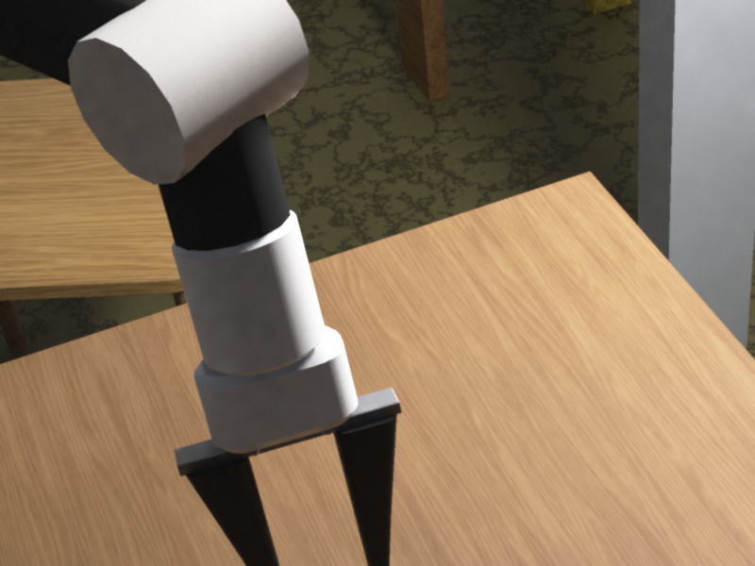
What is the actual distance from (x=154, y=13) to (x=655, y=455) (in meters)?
0.486

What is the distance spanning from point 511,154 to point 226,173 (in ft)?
6.775

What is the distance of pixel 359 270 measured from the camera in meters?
1.163

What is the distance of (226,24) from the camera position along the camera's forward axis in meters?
0.650

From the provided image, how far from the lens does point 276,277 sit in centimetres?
68.7

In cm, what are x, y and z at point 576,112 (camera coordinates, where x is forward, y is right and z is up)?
(277.8, 33.5, 28.7)

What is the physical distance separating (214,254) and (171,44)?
0.092m

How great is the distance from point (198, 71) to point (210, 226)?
6.9cm

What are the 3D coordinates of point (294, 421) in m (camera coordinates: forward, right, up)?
(0.716, -0.036, -0.060)

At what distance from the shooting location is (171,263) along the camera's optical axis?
6.041 ft

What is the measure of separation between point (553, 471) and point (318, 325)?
1.091 feet

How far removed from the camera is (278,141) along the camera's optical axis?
2.796 metres

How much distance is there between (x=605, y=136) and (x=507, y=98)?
203 mm

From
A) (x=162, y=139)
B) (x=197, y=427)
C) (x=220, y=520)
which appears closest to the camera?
(x=162, y=139)

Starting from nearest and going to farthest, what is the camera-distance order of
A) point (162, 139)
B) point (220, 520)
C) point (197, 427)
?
point (162, 139) → point (220, 520) → point (197, 427)

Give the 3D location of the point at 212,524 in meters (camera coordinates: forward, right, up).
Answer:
(0.994, -0.100, -0.146)

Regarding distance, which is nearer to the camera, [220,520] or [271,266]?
[271,266]

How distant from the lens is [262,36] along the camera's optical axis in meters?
0.659

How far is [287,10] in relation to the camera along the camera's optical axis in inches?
26.27

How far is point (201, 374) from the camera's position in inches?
28.26

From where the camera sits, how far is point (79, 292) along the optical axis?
1.846 m

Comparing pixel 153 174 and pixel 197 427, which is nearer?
pixel 153 174

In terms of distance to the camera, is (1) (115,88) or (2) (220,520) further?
(2) (220,520)
